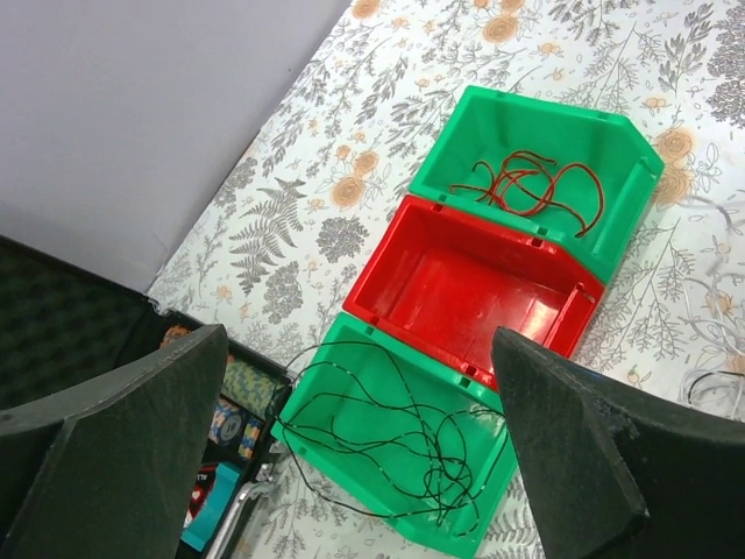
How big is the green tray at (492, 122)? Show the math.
True span ≈ 18.3 cm
Edge pixels: (448, 122), (642, 213)
Span in pixels = √((642 − 448)² + (213 − 122)²) = 214 px
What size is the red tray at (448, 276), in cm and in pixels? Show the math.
True span ≈ 18.0 cm
Edge pixels: (380, 242), (576, 343)
Span in pixels = √((576 − 380)² + (343 − 242)²) = 220 px
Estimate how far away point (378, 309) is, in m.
0.433
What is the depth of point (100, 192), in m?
0.498
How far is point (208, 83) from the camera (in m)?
0.543
